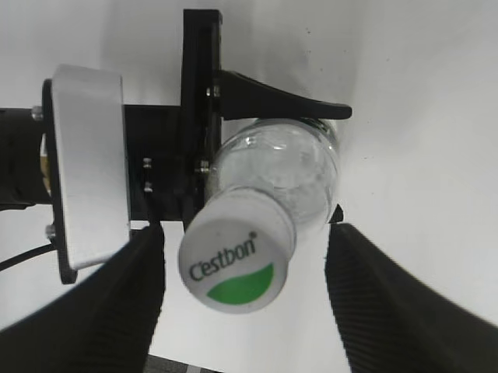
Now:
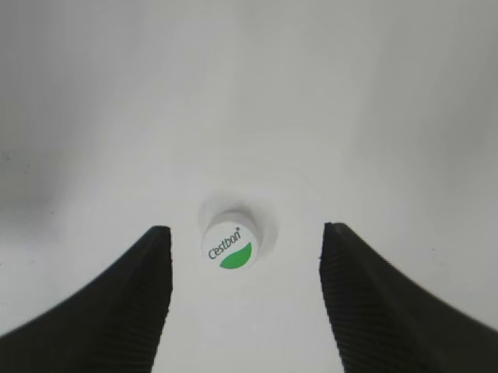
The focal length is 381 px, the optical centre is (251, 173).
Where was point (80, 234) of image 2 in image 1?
[444, 134]
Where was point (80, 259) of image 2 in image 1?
[442, 157]
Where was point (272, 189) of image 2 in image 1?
out of view
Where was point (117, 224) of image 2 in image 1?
[482, 120]
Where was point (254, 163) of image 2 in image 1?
out of view
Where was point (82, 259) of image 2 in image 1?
[444, 158]
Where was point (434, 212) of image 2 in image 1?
out of view
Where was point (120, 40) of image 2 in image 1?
out of view
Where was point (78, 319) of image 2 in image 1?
on the gripper
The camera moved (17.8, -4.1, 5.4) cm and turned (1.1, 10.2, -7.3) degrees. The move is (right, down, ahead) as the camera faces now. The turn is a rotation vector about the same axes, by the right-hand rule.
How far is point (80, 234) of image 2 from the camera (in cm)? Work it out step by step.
In image 1: (444, 134)
Lens distortion: small
Corrected for the turn = (444, 134) rotated by (-1.1, -10.2, 7.3) degrees = (368, 163)
Shift in x = 368 − 80 = 288 px
Pixels from centre = 368 − 251 = 117 px
Depth = (focal length × move right − pixels from centre × move ahead) / shift = (381 × 17.8 − 117 × 5.4) / 288 = (6781.8 − 631.8) / 288 = 6150 / 288 = 21.4 cm
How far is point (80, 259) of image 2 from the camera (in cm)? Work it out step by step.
In image 1: (442, 157)
Lens distortion: small
Corrected for the turn = (442, 157) rotated by (-1.1, -10.2, 7.3) degrees = (363, 184)
Shift in x = 363 − 80 = 283 px
Pixels from centre = 363 − 251 = 112 px
Depth = (focal length × move right − pixels from centre × move ahead) / shift = (381 × 17.8 − 112 × 5.4) / 283 = (6781.8 − 604.8) / 283 = 6177 / 283 = 21.8 cm
